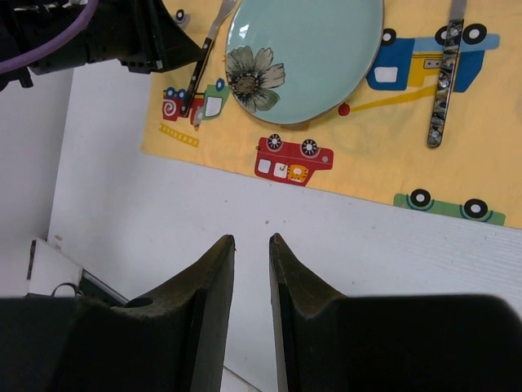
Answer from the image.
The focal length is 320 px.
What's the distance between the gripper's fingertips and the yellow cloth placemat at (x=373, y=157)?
0.227 m.
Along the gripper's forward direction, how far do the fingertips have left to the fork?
About 0.385 m, forward only.
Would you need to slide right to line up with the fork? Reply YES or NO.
NO.
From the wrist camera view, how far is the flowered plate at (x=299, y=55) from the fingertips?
Something like 0.295 m.
